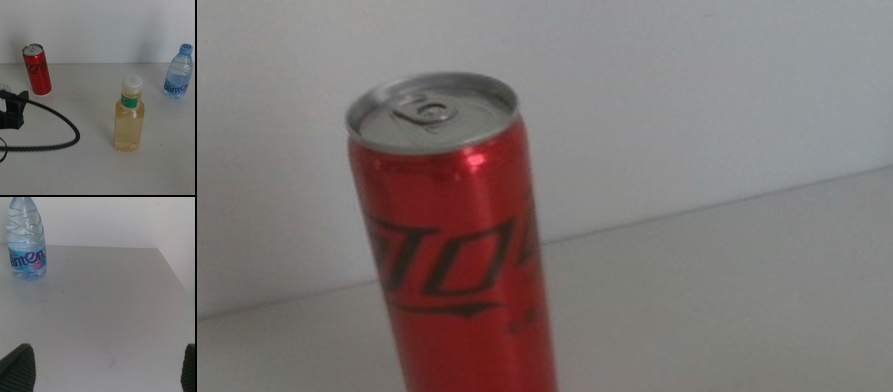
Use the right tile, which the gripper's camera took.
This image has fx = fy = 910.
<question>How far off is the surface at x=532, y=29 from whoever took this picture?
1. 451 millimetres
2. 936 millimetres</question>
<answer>1</answer>
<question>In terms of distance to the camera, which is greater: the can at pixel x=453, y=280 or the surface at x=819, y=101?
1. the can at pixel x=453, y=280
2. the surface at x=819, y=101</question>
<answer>2</answer>
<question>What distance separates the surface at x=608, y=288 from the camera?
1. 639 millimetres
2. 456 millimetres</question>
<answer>2</answer>
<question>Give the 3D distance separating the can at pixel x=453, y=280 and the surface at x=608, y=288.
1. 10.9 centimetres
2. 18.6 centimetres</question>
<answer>2</answer>
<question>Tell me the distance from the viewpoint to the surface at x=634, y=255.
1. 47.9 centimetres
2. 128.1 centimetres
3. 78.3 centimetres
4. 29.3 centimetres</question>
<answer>1</answer>
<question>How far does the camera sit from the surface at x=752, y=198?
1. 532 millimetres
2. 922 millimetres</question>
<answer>1</answer>
